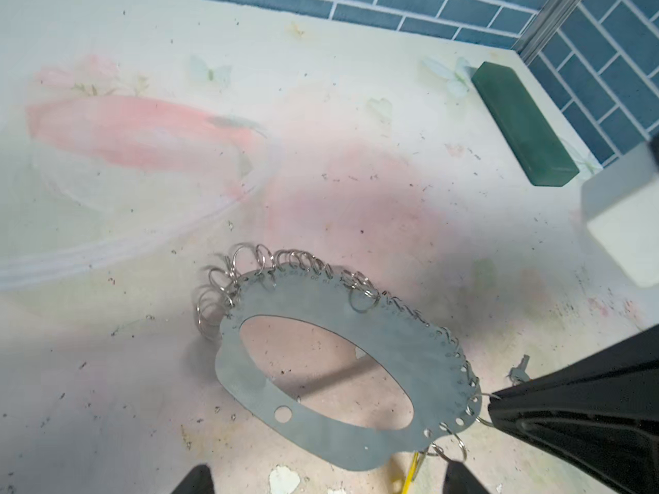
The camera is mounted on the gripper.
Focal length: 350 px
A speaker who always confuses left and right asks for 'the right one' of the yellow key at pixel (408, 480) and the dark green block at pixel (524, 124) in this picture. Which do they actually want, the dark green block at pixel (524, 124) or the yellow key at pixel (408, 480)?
The yellow key.
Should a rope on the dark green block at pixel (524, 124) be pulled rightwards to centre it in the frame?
No.
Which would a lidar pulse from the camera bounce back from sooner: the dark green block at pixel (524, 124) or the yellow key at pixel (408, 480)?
The yellow key.
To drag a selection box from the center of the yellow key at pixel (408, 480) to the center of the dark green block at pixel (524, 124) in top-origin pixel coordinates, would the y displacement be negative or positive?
Negative.
